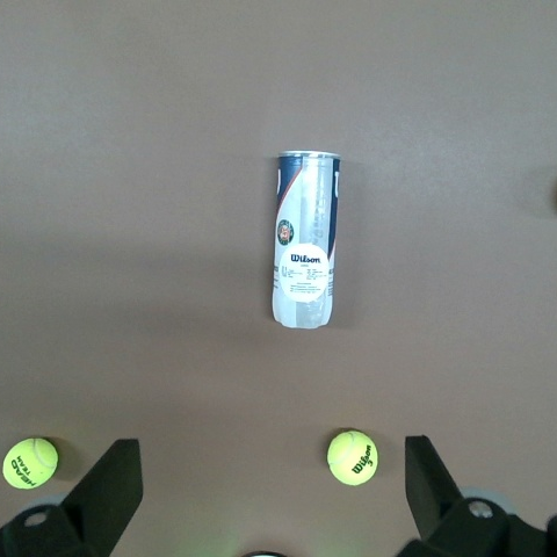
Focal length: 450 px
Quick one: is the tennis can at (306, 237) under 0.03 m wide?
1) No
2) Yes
1)
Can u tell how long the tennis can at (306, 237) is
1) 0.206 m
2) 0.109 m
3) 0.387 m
1)
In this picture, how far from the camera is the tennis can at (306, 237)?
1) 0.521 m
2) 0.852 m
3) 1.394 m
1)
